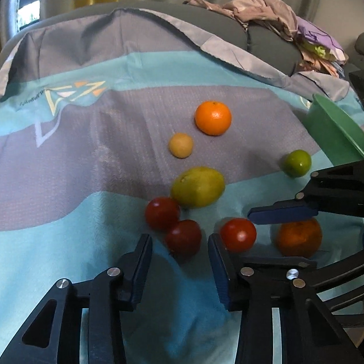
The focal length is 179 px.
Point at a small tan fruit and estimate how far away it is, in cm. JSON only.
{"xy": [181, 145], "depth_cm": 17.4}
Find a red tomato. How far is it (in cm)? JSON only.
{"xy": [183, 238], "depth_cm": 11.8}
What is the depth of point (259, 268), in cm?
9.8
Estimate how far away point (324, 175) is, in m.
0.109
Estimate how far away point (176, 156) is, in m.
0.181
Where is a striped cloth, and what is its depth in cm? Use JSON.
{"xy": [38, 173], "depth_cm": 14.7}
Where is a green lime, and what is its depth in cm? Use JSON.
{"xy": [296, 163], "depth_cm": 17.9}
